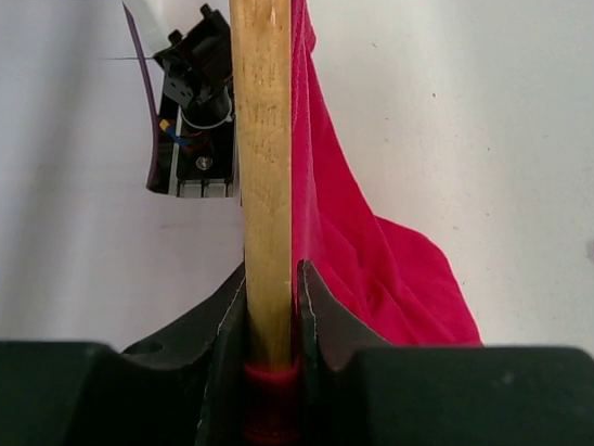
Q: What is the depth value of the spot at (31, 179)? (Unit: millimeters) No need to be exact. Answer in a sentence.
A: In camera coordinates, the spot at (31, 179) has a depth of 534 mm.
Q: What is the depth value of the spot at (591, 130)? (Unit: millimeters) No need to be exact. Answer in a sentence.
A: In camera coordinates, the spot at (591, 130) has a depth of 554 mm.
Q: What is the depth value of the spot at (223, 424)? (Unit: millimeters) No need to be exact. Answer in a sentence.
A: In camera coordinates, the spot at (223, 424) has a depth of 75 mm.
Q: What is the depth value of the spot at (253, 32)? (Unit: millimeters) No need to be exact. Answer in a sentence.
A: In camera coordinates, the spot at (253, 32) has a depth of 81 mm.
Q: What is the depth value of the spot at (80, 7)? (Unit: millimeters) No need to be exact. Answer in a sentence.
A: In camera coordinates, the spot at (80, 7) has a depth of 665 mm.
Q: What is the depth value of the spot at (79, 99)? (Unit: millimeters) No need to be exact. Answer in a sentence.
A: In camera coordinates, the spot at (79, 99) has a depth of 587 mm.
